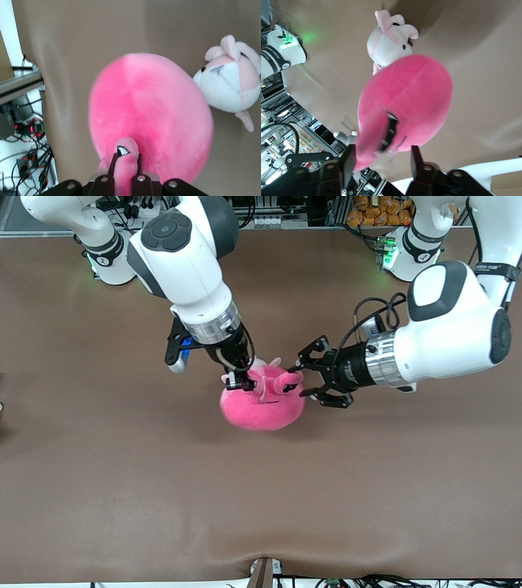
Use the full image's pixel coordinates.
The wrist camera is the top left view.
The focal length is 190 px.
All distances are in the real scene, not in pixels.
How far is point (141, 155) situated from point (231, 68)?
0.733 ft

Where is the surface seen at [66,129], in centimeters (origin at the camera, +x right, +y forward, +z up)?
(-20.8, 63.6, -10.5)

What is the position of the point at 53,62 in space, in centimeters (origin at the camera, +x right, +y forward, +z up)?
(-22.4, 56.0, 10.1)

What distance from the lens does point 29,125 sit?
67.6cm

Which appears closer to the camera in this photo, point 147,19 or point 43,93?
point 147,19

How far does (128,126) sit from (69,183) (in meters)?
0.068

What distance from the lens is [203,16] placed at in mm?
412

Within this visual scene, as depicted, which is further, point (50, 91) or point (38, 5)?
point (50, 91)

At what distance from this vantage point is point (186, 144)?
16.6 cm

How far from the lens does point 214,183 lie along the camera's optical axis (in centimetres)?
55.2

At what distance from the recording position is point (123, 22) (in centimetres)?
46.5

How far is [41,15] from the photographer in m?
0.518

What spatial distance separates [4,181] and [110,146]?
924 millimetres

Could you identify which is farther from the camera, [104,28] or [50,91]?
[50,91]

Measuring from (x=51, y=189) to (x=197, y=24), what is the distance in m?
0.429

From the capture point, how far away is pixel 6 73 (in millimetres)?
597

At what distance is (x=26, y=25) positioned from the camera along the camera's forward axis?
0.542 metres
